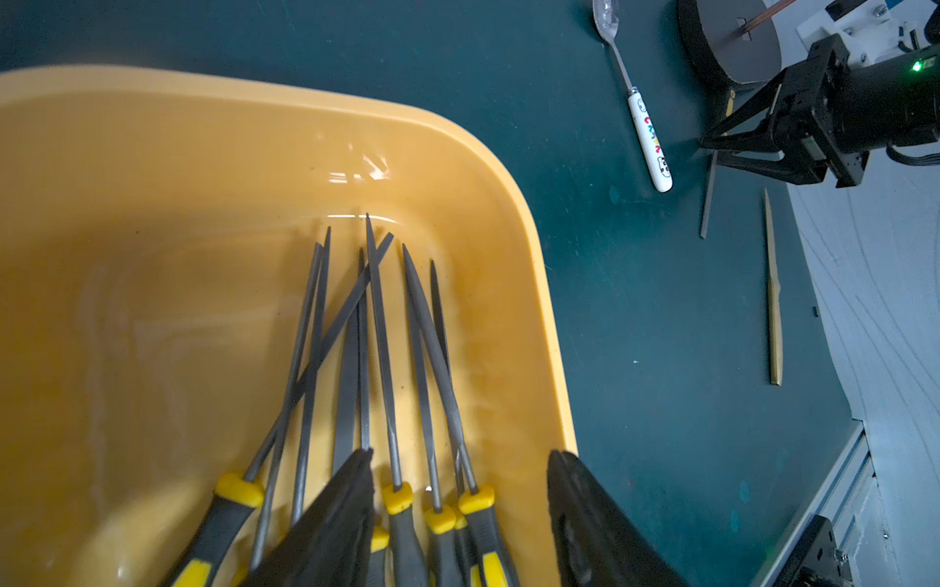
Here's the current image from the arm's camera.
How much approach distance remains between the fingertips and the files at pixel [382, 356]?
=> 6.0 cm
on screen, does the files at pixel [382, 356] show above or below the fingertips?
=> above
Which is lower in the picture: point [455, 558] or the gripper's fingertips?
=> point [455, 558]
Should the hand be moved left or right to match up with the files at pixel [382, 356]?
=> left
